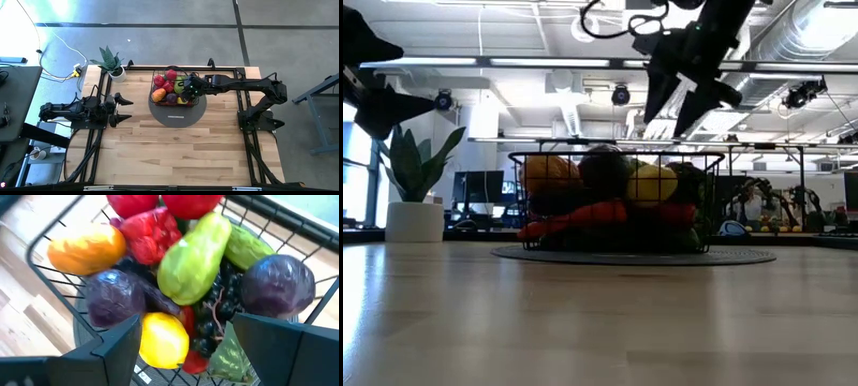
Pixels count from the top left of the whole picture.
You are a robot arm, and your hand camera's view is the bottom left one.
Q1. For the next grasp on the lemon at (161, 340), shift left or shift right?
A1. Left

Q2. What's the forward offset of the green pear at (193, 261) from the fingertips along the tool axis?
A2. Approximately 6.2 cm

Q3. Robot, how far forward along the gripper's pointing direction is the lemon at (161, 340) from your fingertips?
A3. Approximately 4.3 cm

